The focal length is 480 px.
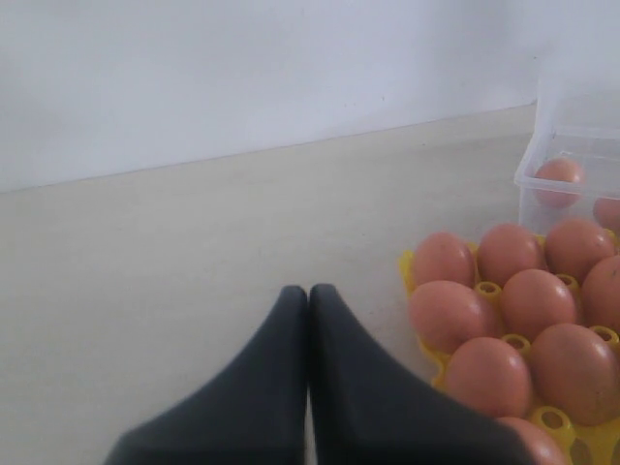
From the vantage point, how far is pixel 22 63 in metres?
0.588

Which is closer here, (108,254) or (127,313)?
(127,313)

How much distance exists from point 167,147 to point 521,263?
0.506 metres

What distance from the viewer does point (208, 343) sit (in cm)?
37.3

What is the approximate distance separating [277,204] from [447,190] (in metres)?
0.187

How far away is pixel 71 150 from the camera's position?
2.152ft

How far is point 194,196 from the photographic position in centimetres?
59.1

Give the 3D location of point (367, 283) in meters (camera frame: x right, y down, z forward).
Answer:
(0.050, 0.060, 0.398)

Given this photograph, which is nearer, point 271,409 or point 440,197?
point 271,409

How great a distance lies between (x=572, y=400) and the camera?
9.18 inches

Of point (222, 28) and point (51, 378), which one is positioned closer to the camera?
point (51, 378)

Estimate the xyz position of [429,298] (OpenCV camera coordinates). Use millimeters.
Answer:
(73, 53, 287)

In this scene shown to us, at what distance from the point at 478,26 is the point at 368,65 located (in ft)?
0.487

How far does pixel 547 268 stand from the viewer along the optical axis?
322 mm

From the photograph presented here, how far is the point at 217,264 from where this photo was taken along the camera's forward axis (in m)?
0.458

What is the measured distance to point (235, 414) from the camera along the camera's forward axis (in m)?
0.062

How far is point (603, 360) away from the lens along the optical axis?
9.08 inches

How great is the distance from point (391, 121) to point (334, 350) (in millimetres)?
635

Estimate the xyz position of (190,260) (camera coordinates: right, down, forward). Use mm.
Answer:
(-117, 49, 473)

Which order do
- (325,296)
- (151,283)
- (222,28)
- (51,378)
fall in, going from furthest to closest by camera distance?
(222,28) > (151,283) > (51,378) > (325,296)

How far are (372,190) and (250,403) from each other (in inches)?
18.95

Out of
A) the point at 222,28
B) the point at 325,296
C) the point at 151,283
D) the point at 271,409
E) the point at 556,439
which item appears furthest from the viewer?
the point at 222,28

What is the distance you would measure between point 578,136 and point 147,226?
474 millimetres
